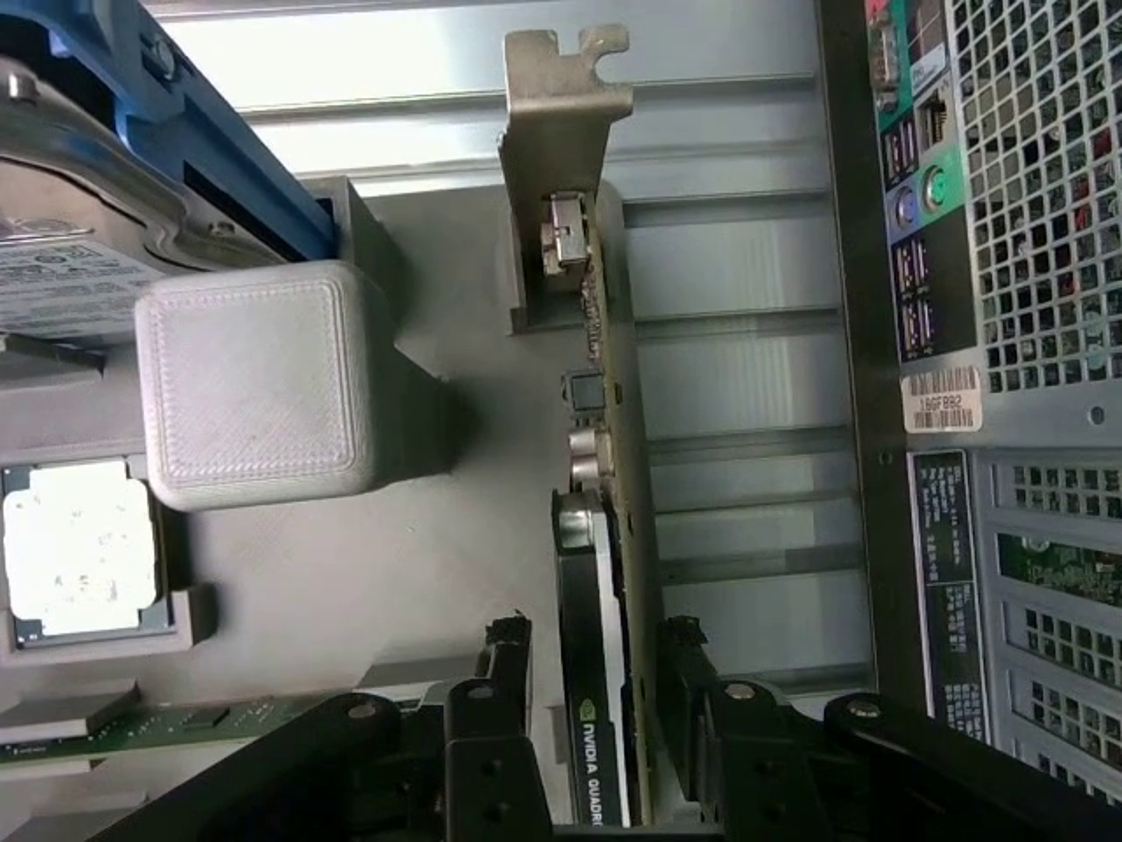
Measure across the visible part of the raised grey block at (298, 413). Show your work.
True size ≈ 2.8 cm
Opposite edges: (283, 266), (308, 498)
Size in pixels = √((308 - 283)² + (498 - 266)²) = 233 px
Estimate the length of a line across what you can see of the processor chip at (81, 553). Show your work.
True size ≈ 5.0 cm
Opposite edges: (72, 465), (89, 632)
Size in pixels = √((89 - 72)² + (632 - 465)²) = 168 px
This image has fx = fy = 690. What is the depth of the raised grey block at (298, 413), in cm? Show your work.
Depth = focal length × true size / size in pixels = 690 × 2.8 / 233 = 8.3 cm
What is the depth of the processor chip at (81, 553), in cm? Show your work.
Depth = focal length × true size / size in pixels = 690 × 5.0 / 168 = 20.5 cm
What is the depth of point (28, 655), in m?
0.20
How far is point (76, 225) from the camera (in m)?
0.12
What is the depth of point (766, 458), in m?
0.23
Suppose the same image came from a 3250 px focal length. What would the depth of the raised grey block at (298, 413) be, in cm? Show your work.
Depth = focal length × true size / size in pixels = 3250 × 2.8 / 233 = 39.1 cm
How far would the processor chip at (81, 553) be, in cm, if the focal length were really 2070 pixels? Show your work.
Depth = focal length × true size / size in pixels = 2070 × 5.0 / 168 = 61.6 cm
